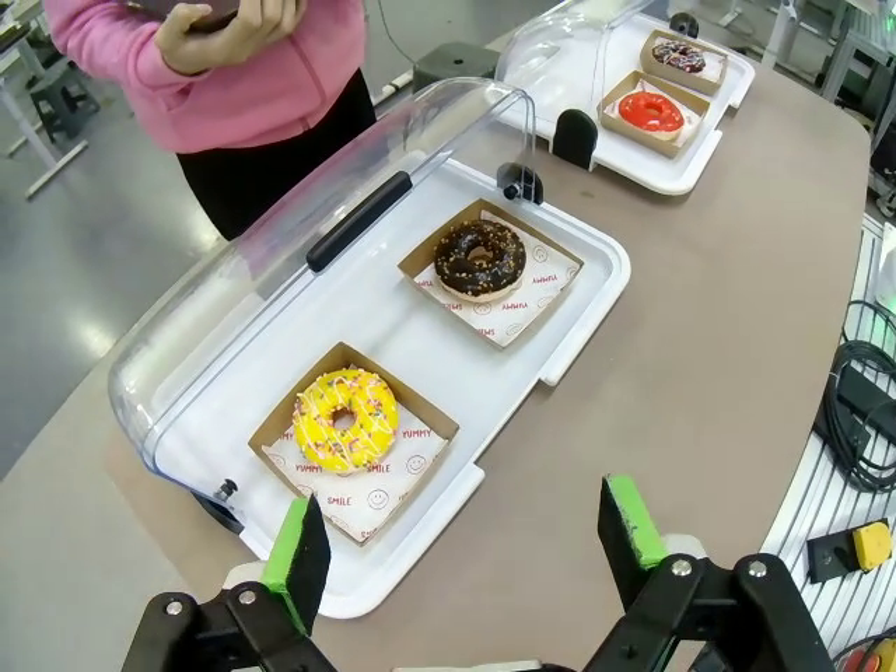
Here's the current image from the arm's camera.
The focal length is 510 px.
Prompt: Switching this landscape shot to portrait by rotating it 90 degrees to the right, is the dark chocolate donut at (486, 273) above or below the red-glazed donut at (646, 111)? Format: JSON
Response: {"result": "above"}

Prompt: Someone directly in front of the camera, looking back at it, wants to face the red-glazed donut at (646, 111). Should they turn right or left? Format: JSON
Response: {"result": "left"}

